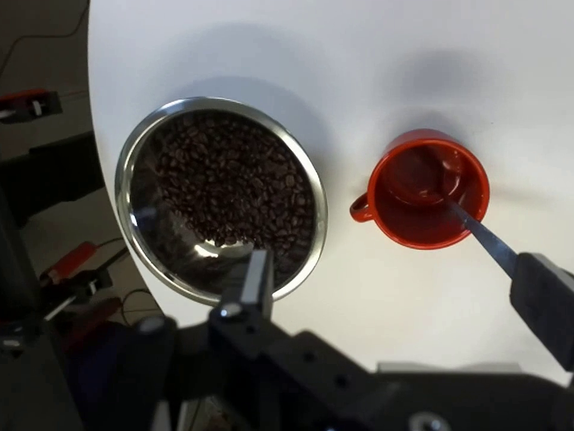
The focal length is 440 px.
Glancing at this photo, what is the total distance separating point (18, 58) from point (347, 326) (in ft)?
4.458

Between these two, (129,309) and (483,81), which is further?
(129,309)

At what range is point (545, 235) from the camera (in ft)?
1.367

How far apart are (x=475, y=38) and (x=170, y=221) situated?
0.340 meters

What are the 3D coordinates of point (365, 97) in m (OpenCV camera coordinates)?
(0.074, -0.111, 0.411)

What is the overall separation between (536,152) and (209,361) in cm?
38.6

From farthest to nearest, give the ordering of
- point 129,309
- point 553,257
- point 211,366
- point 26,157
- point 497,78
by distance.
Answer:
point 129,309, point 26,157, point 553,257, point 497,78, point 211,366

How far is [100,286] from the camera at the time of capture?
1.713 ft

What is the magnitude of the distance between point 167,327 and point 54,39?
4.840ft

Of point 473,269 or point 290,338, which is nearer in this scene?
point 290,338

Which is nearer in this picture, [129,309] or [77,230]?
[77,230]

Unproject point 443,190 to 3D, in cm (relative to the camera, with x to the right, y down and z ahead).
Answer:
(14.7, -2.4, 40.6)

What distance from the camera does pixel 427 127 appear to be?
1.335ft

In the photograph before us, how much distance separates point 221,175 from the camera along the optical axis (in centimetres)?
45.0

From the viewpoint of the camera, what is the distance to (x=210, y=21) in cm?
42.1

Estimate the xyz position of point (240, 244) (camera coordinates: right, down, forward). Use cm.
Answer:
(-5.0, 3.1, 47.5)

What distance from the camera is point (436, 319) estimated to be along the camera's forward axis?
47.8cm

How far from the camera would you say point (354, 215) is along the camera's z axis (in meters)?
0.390

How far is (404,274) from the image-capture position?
0.467 metres

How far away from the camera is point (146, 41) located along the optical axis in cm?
44.1

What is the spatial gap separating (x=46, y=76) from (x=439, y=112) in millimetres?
1342

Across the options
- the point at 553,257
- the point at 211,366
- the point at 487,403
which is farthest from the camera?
the point at 553,257

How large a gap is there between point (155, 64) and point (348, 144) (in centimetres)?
20.9
